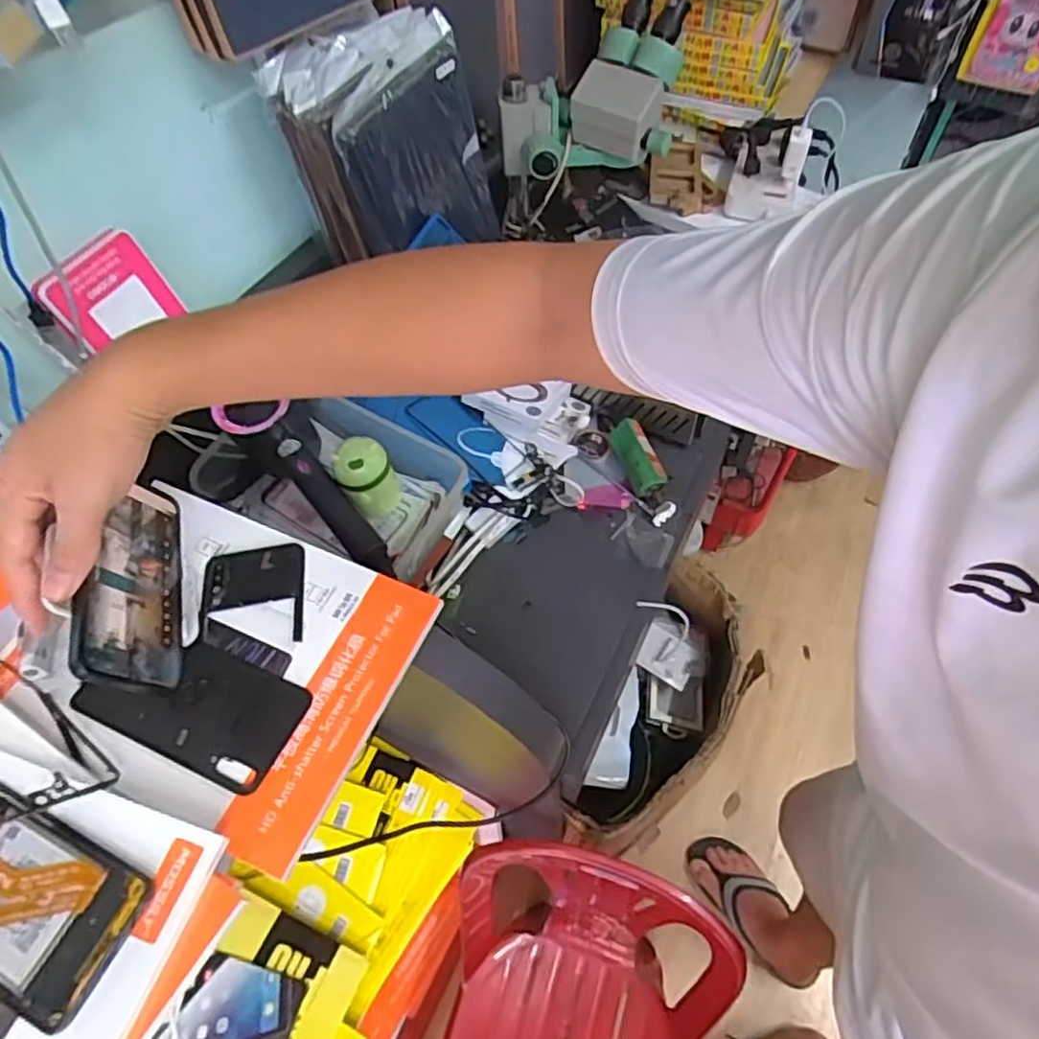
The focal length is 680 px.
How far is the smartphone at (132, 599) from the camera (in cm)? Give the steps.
Opposite edges: (136, 485), (134, 686)
Actual size across the view ~ 13.5 cm
Apparent size = sqrt((136 - 134)**2 + (686 - 485)**2) = 201 px
Depth = focal length * actual size / apparent size = 680 * 13.5 / 201 = 45.7 cm
